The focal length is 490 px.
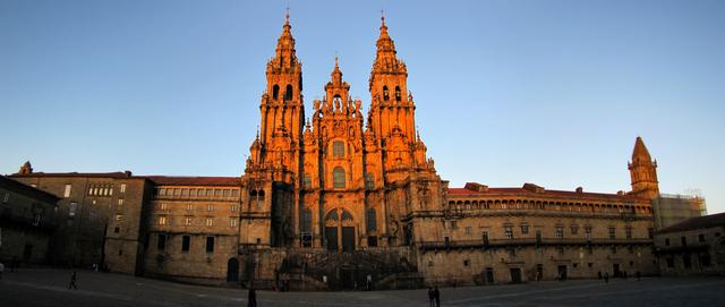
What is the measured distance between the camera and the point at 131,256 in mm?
57344

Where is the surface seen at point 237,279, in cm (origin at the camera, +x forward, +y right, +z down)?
(6088, -1563, 1570)

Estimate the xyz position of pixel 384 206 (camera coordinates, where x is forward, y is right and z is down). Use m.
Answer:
(71.31, 3.23, 7.79)

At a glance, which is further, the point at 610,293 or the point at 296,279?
the point at 296,279

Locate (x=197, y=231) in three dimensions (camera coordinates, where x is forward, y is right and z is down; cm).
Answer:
(6272, -2120, 1005)

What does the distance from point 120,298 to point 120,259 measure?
2822cm

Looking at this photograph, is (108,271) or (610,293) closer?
(610,293)

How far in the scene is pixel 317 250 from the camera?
61.7m

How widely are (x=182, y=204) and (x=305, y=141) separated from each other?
20252mm

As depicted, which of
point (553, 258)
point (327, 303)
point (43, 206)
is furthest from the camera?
point (553, 258)

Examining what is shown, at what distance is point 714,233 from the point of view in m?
61.4

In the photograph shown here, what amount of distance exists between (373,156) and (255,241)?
22590 millimetres

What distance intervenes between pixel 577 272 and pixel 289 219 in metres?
40.1

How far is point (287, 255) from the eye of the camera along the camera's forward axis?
60.9m

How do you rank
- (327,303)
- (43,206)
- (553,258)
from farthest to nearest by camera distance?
(553,258), (43,206), (327,303)

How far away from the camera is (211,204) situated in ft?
211

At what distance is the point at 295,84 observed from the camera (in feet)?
260

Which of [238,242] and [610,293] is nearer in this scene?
[610,293]

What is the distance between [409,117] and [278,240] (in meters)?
28.5

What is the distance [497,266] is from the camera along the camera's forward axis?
63.4 m

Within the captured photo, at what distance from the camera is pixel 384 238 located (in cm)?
6950

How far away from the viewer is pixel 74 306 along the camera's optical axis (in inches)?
1014

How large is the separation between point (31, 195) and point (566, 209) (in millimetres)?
66825
